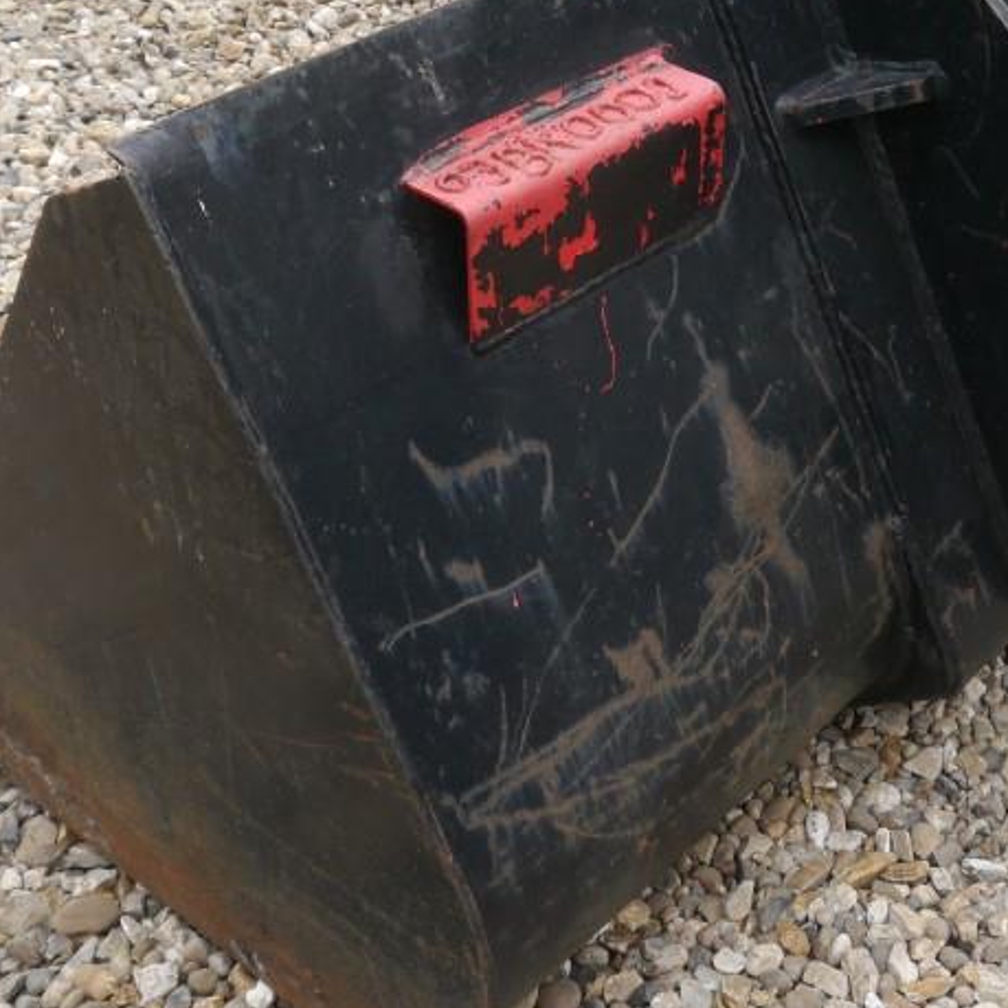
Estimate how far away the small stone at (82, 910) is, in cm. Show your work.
Edges: (52, 924), (120, 903)
True span ≈ 6.2 cm
Apparent span = √((120 - 52)² + (924 - 903)²) = 71 px
Focal length ≈ 1820 px
Depth = focal length · true span / apparent span = 1820 · 6.2 / 71 = 158.9 cm
